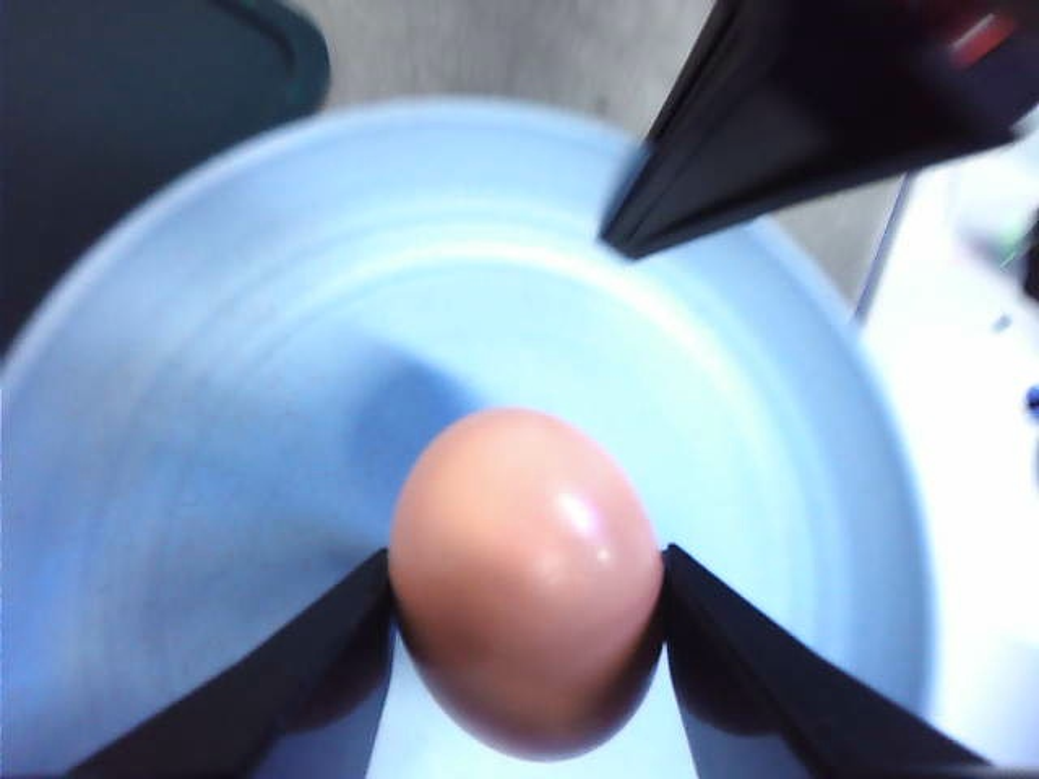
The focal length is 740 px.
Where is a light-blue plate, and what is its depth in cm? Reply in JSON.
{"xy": [229, 388], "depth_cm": 17.1}
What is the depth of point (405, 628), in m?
0.107
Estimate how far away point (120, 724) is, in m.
0.152
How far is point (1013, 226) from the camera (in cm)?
32.0
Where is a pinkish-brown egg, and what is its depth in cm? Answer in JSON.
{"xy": [528, 572], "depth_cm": 9.8}
